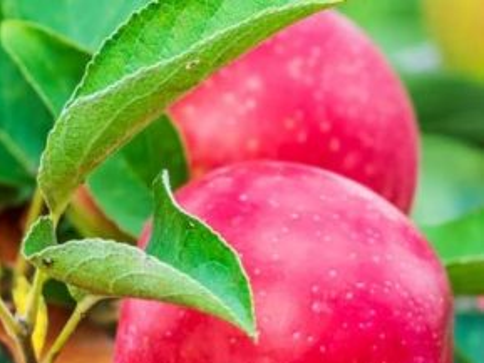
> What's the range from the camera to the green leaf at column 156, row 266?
500 millimeters.
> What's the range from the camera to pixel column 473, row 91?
734 millimeters.
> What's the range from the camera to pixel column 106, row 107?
517 millimeters.
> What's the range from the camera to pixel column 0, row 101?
665 millimeters.
